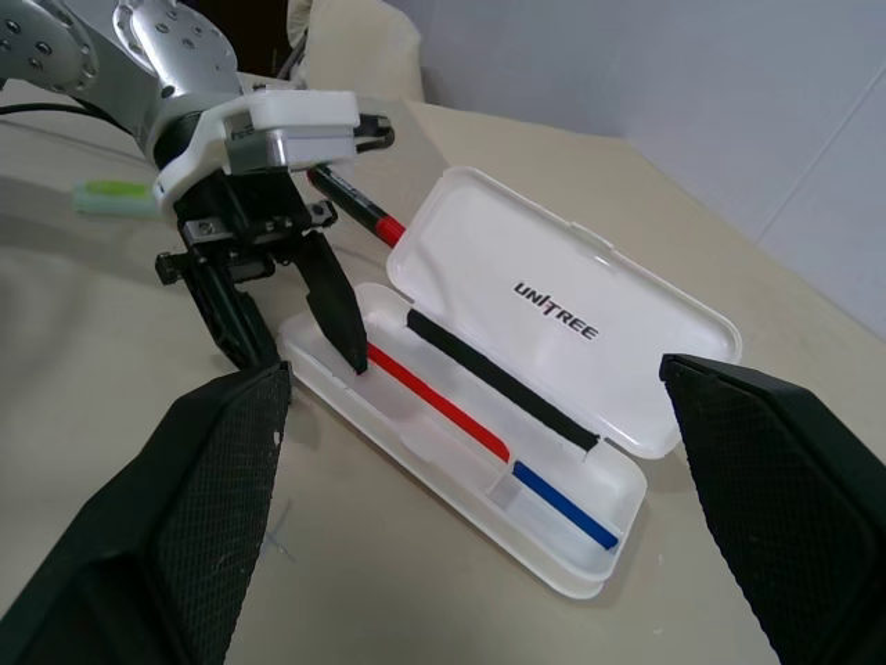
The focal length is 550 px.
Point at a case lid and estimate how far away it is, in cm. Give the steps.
Pixel: (533, 290)
Opposite edges: (517, 377), (605, 243)
Apparent span = √((605 − 517)² + (377 − 243)²) = 160 px
Actual span ≈ 8.2 cm
Distance = focal length × actual span / apparent span = 550 × 8.2 / 160 = 28.2 cm
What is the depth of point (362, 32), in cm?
86.7
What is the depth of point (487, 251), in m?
0.293
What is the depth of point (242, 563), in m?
0.077
